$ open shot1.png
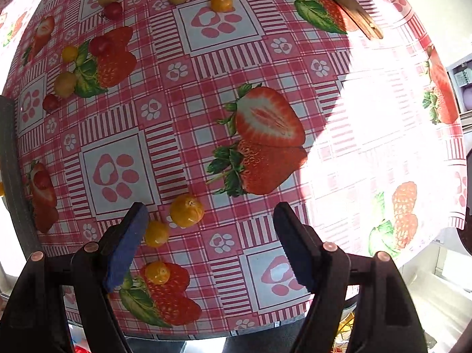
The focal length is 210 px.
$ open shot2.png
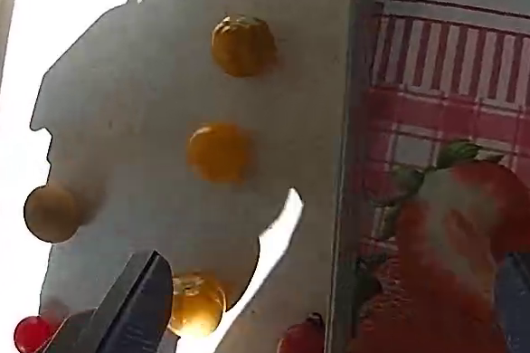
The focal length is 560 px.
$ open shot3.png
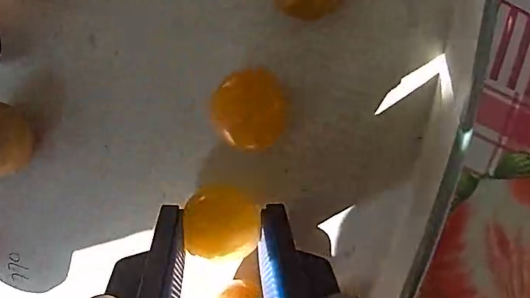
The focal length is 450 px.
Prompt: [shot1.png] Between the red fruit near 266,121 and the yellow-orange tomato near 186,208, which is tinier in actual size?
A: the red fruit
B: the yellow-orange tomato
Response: B

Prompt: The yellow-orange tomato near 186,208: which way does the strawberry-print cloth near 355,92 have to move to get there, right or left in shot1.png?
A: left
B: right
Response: A

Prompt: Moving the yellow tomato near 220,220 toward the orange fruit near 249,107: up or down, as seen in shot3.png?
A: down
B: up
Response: B

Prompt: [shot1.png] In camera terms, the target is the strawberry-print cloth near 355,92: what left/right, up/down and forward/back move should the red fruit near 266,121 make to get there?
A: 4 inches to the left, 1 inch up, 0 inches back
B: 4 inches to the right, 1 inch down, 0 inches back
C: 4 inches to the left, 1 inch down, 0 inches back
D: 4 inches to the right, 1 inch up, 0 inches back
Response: D

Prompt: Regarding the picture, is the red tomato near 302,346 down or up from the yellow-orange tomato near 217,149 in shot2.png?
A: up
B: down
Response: B

